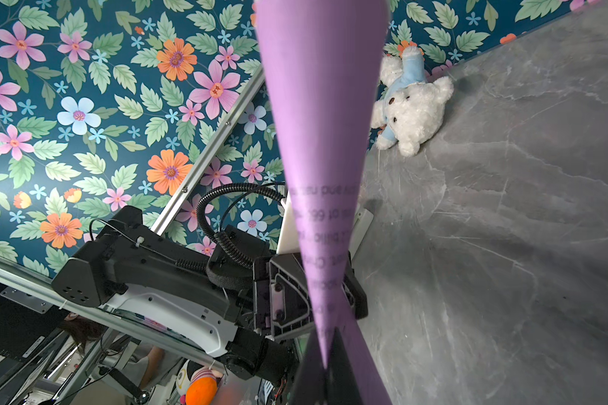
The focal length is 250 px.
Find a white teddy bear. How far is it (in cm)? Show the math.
Location: (409, 108)
Edges: (384, 96), (444, 107)
Size in pixels = √((444 - 384)² + (107 - 96)²) = 61 px
Physical size ≈ 12.0 cm
Distance from the camera = focal length × physical size / size in pixels = 250 × 12.0 / 61 = 49.2 cm
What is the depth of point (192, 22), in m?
0.641
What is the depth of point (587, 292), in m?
0.211
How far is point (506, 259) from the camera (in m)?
0.278
